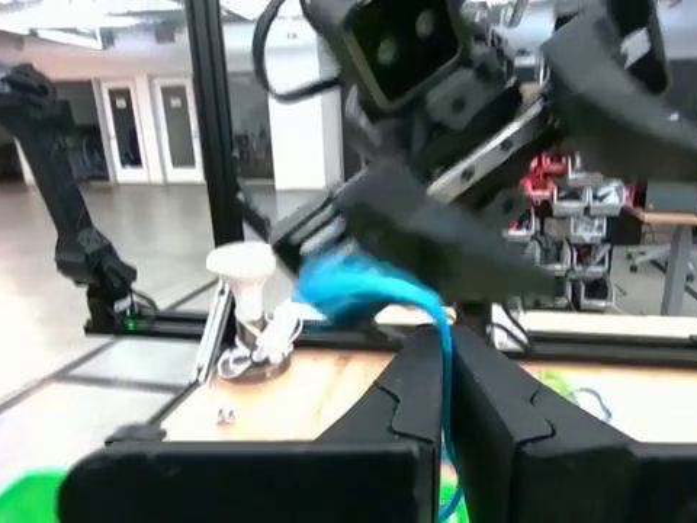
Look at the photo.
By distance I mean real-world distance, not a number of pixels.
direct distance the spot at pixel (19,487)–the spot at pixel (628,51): 30 centimeters
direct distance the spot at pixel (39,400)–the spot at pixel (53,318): 106 centimeters
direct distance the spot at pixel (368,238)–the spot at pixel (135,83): 566 centimeters
